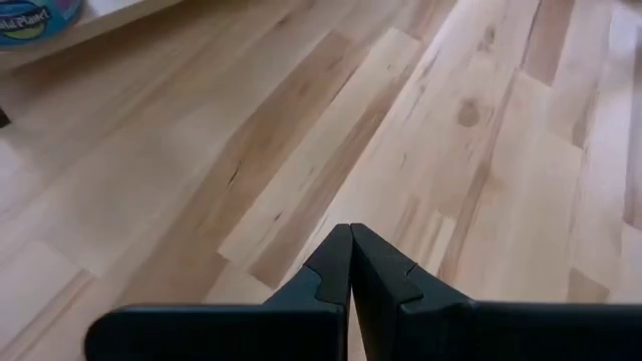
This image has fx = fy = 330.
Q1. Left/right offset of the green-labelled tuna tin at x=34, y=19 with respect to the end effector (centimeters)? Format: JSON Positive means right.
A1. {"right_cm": -18.0}

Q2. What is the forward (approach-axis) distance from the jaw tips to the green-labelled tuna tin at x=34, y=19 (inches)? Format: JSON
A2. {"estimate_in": 4.5}

